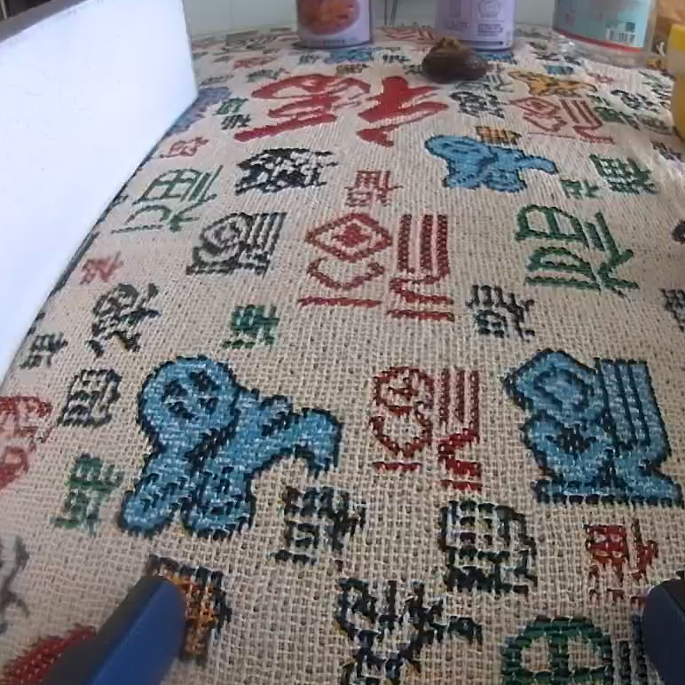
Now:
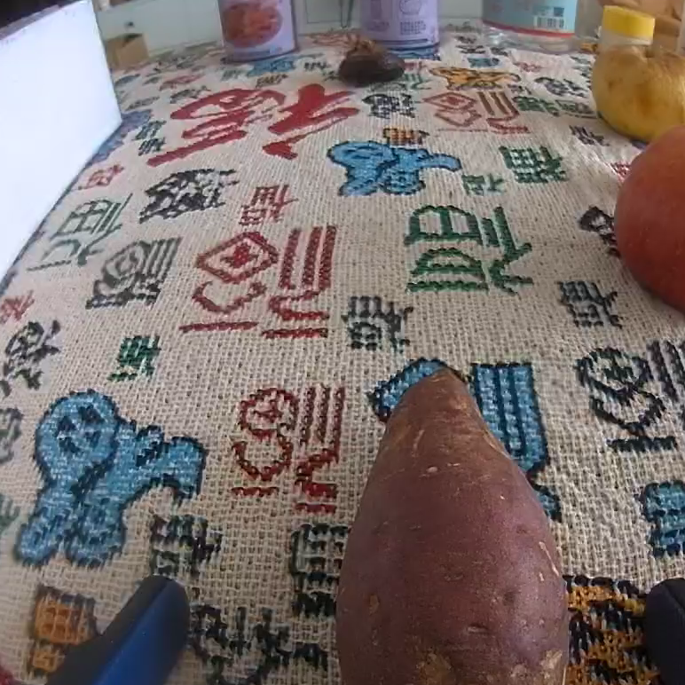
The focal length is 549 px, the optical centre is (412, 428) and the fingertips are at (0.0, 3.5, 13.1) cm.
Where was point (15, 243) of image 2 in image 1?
[98, 206]
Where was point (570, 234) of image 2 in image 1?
[666, 245]
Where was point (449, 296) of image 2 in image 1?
[566, 293]
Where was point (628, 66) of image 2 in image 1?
out of view
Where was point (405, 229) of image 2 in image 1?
[514, 225]
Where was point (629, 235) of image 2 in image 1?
out of view
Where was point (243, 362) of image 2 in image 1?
[371, 339]
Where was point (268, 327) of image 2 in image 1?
[392, 307]
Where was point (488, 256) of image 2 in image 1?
[595, 259]
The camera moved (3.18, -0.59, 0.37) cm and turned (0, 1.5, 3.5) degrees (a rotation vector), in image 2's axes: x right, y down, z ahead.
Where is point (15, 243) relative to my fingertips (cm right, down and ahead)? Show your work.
In image 1: (98, 206)
Lens distortion: too large to triangulate
Estimated depth ≈ 19.5 cm
Right of the camera ≈ -18.4 cm
Down from the camera ≈ -8.6 cm
From the fingertips = (right, down, depth) − fingertips = (-18.4, -8.6, 19.5) − (0.0, 3.5, 13.1) = (-18.4, -12.1, 6.4) cm
Between the fingers? no
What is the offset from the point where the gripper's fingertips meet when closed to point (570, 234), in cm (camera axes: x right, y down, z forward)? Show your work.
In image 1: (666, 245)
Lens distortion: too large to triangulate
Estimated depth ≈ 19.2 cm
Right of the camera ≈ 6.0 cm
Down from the camera ≈ -7.3 cm
From the fingertips = (right, down, depth) − fingertips = (6.0, -7.3, 19.2) − (0.0, 3.5, 13.1) = (6.0, -10.8, 6.1) cm
Between the fingers? no
